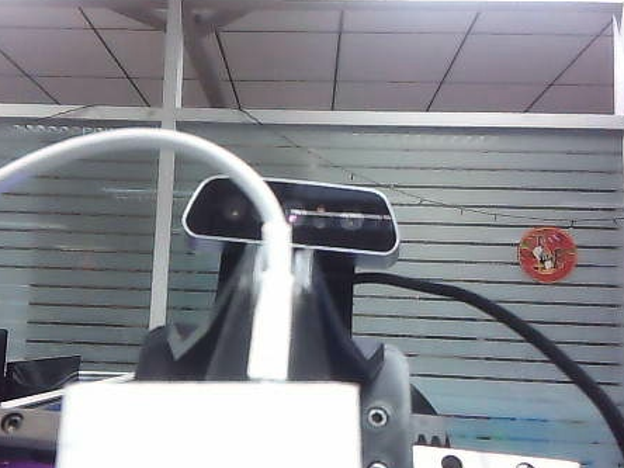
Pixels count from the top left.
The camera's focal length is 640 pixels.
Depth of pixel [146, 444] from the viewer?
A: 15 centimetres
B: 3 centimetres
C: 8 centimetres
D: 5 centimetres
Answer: C
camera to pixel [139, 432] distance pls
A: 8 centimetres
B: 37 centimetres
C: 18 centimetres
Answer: A
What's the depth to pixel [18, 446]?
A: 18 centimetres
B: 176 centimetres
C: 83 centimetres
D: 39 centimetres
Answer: A
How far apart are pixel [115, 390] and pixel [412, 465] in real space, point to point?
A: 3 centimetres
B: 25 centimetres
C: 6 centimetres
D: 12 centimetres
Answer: D
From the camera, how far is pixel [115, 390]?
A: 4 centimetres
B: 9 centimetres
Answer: B
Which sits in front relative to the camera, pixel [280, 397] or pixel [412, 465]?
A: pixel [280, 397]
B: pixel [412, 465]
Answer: A
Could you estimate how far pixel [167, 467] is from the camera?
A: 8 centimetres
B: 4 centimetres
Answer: A
